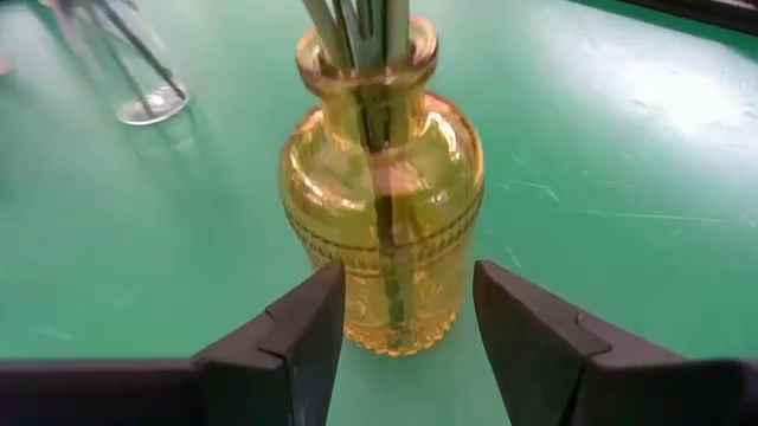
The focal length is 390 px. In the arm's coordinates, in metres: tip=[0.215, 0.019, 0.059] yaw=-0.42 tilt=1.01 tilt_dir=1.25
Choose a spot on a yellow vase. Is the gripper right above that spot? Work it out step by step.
Yellow vase: pixel (383, 202)
Where the gripper would land: (420, 315)
Error right in the picture ≈ -0.007 m
Error up in the picture ≈ 0.015 m
Picture right, in the arm's axes = (cos(yaw), sin(yaw)) = (cos(-0.42), sin(-0.42)) = (0.913, -0.408)
Picture up, in the arm's axes = (-sin(yaw), cos(yaw)) = (0.408, 0.913)
Move = error right * picture right + error up * picture up = -0.007 * (0.913, -0.408) + 0.015 * (0.408, 0.913) = (0.000, 0.017) m
New position = tip + move = (0.215, 0.019) + (0.000, 0.017) = (0.215, 0.036) m
Distance to move = sqrt(0.000^2 + 0.017^2) = 0.017 m
Lined up (within 0.02 m)? 0.017 < 0.02, so yes
